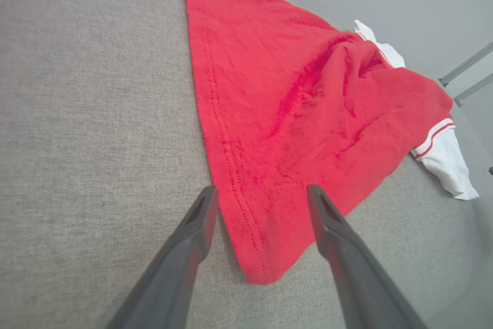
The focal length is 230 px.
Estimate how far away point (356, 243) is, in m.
0.072
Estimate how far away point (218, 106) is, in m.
0.171
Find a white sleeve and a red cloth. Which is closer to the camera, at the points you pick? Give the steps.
White sleeve: pixel (438, 152), depth ≈ 28.5 cm
Red cloth: pixel (317, 116), depth ≈ 19.6 cm
Depths: 19.6 < 28.5
Closer to the camera: red cloth
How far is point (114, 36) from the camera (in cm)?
16.1
